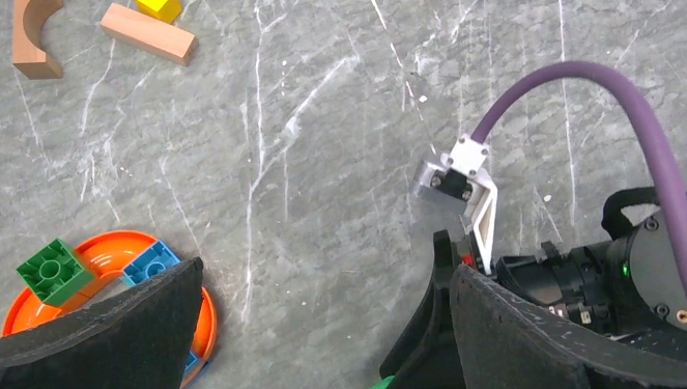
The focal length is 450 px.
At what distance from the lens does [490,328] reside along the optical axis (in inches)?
4.16

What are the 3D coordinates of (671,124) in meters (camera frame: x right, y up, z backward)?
(0.320, 0.067, -0.435)

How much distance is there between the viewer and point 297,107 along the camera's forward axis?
0.393 meters

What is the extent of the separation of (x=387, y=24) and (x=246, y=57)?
134 millimetres

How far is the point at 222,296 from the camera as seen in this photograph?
0.345 meters

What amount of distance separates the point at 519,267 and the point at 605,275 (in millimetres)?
46

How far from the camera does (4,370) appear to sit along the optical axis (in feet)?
0.208

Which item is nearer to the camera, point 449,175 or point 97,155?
point 449,175

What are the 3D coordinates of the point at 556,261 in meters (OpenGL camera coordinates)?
(0.125, -0.039, -0.258)

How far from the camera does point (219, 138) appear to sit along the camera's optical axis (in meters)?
0.378

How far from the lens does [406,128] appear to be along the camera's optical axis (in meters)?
0.400

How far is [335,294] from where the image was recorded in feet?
1.168

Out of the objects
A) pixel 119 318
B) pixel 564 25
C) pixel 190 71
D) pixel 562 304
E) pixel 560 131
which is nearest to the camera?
pixel 119 318

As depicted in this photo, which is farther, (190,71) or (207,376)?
(190,71)

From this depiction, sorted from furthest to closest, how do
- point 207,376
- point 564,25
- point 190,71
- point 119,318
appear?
1. point 564,25
2. point 190,71
3. point 207,376
4. point 119,318

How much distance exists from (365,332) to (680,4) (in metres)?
0.472

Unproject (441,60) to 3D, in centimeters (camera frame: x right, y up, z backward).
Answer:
(9.2, 12.4, -42.2)

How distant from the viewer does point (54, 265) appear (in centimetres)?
29.5

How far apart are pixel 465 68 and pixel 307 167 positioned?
0.584 ft

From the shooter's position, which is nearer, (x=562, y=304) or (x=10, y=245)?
(x=562, y=304)

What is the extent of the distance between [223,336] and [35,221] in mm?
171

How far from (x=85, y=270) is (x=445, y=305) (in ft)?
0.766

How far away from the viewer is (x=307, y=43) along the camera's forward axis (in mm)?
410
